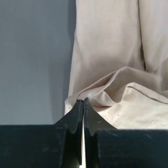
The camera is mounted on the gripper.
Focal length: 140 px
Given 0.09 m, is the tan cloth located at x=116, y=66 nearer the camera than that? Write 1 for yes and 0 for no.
0
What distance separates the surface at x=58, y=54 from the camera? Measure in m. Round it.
Its depth is about 0.18 m.
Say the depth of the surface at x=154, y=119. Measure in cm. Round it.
Estimated at 21 cm.
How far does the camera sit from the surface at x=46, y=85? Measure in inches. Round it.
Roughly 8 in from the viewpoint.
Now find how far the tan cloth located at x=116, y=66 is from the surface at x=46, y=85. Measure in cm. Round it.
I get 10 cm.
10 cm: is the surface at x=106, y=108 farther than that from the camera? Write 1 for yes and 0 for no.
1
